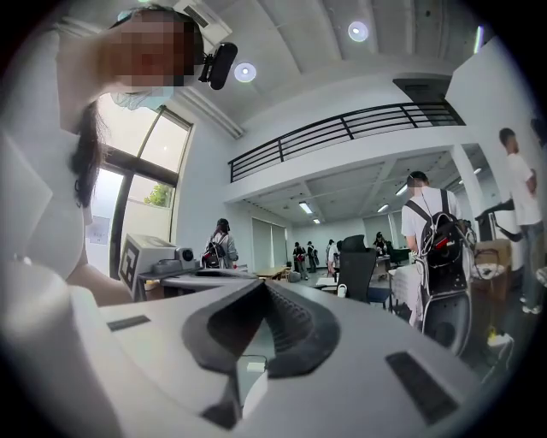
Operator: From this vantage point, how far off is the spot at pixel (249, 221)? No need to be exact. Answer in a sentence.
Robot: The spot at pixel (249, 221) lies at roughly 3.9 m from the camera.
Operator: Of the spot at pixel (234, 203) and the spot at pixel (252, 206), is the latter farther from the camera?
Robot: yes
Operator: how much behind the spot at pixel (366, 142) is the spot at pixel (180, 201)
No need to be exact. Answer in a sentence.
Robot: The spot at pixel (180, 201) sits deeper in the scene than the spot at pixel (366, 142), by 0.4 m.
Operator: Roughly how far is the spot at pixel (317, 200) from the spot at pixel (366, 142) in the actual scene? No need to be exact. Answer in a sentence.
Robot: The 3D distance between the spot at pixel (317, 200) and the spot at pixel (366, 142) comes to 2.3 m.
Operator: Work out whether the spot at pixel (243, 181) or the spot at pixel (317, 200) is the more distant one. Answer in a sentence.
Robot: Checking the spot at pixel (243, 181) against the spot at pixel (317, 200), the farther from the camera turns out to be the spot at pixel (317, 200).
